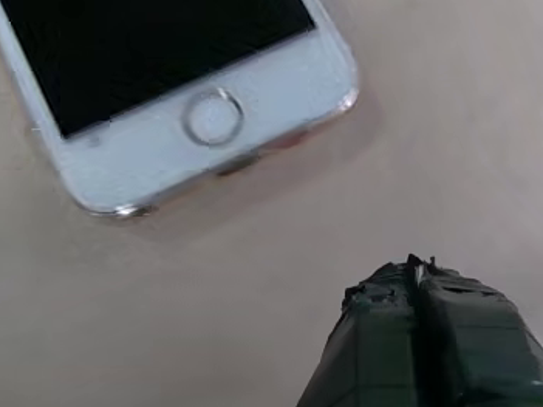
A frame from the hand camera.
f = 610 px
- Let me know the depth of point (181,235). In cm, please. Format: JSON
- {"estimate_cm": 12.0}
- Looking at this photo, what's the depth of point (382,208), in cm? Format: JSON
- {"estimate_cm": 12.3}
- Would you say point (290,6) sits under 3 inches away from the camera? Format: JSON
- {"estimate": false}
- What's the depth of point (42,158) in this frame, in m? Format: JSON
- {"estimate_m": 0.123}
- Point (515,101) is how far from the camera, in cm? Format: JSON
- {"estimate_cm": 13.1}
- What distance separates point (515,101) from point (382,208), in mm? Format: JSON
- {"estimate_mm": 40}
